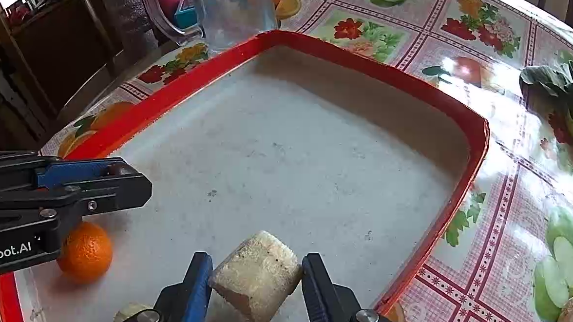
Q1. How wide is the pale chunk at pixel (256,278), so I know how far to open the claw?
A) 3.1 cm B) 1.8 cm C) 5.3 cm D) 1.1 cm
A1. A)

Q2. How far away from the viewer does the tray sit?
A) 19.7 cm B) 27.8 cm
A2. A)

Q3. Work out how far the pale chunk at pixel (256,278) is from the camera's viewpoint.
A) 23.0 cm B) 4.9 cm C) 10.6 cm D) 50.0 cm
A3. C)

